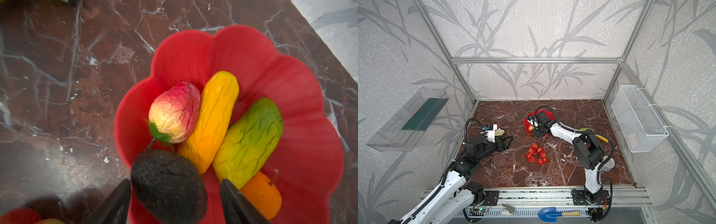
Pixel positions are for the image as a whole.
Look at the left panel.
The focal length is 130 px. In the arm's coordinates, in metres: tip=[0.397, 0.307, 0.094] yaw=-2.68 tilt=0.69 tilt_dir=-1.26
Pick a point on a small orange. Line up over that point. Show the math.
Small orange: pixel (261, 191)
Going straight down, the gripper lands at: (172, 184)
Gap right in the picture ≈ 0.101 m
Gap up in the picture ≈ -0.020 m
Picture right, in the arm's axes = (cos(yaw), sin(yaw)) = (cos(-2.68), sin(-2.68)) = (-0.895, -0.445)
Picture up, in the arm's axes = (-sin(yaw), cos(yaw)) = (0.445, -0.895)
Move = gap right · picture right + gap up · picture up = 0.101 · (-0.895, -0.445) + (-0.020) · (0.445, -0.895) = (-0.099, -0.027) m
New position = tip + move = (0.397, 0.307) + (-0.099, -0.027) = (0.298, 0.280) m
Distance to move = √((-0.099)² + (-0.027)²) = 0.103 m
Lined up to begin with (within 0.02 m)? 0.103 ≥ 0.02, so no
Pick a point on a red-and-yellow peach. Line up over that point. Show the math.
Red-and-yellow peach: pixel (175, 112)
Going straight down, the gripper lands at: (172, 184)
Gap right in the picture ≈ 0.004 m
Gap up in the picture ≈ 0.055 m
Picture right, in the arm's axes = (cos(yaw), sin(yaw)) = (cos(-2.68), sin(-2.68)) = (-0.895, -0.445)
Picture up, in the arm's axes = (-sin(yaw), cos(yaw)) = (0.445, -0.895)
Move = gap right · picture right + gap up · picture up = 0.004 · (-0.895, -0.445) + 0.055 · (0.445, -0.895) = (0.021, -0.051) m
New position = tip + move = (0.397, 0.307) + (0.021, -0.051) = (0.418, 0.256) m
Distance to move = √(0.021² + (-0.051)²) = 0.055 m
Lined up to begin with (within 0.02 m)? 0.055 ≥ 0.02, so no
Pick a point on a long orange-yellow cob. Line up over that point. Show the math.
Long orange-yellow cob: pixel (210, 120)
Going straight down, the gripper lands at: (172, 184)
Gap right in the picture ≈ 0.047 m
Gap up in the picture ≈ 0.052 m
Picture right, in the arm's axes = (cos(yaw), sin(yaw)) = (cos(-2.68), sin(-2.68)) = (-0.895, -0.445)
Picture up, in the arm's axes = (-sin(yaw), cos(yaw)) = (0.445, -0.895)
Move = gap right · picture right + gap up · picture up = 0.047 · (-0.895, -0.445) + 0.052 · (0.445, -0.895) = (-0.019, -0.067) m
New position = tip + move = (0.397, 0.307) + (-0.019, -0.067) = (0.378, 0.240) m
Distance to move = √((-0.019)² + (-0.067)²) = 0.070 m
Lined up to begin with (within 0.02 m)? 0.070 ≥ 0.02, so no
